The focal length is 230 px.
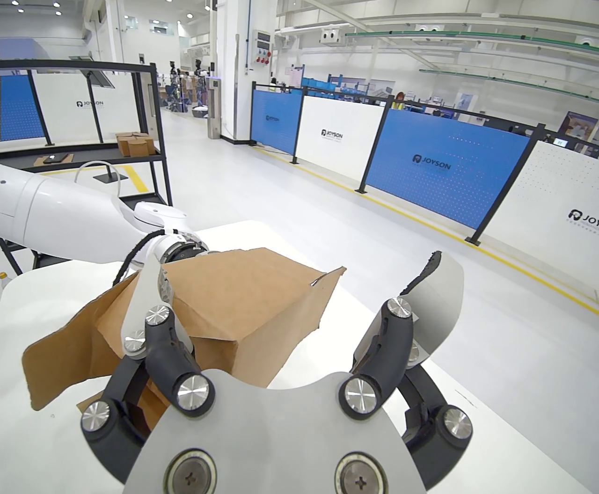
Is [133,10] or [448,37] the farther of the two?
[133,10]

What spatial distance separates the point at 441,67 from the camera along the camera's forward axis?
3.179m

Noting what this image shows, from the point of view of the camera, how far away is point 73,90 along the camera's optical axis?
2.591 meters

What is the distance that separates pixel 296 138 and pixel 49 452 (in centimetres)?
398.1

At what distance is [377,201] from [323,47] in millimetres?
3689

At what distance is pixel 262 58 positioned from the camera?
3.727m

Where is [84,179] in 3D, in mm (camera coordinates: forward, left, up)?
(2088, 1886, 584)

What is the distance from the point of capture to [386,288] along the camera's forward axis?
1462mm

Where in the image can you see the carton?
(233, 300)

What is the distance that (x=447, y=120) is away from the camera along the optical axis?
2.125 metres

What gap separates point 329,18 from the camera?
13.171ft

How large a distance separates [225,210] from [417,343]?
6.981ft

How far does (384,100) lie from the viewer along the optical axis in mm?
2632

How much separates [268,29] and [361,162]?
2.811 m

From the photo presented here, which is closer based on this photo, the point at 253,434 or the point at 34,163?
the point at 253,434

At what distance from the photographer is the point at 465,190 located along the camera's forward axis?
213.7 centimetres

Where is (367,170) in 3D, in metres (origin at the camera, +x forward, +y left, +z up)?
(2.927, -1.086, 0.939)

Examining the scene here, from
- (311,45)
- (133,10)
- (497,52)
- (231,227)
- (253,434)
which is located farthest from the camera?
(311,45)
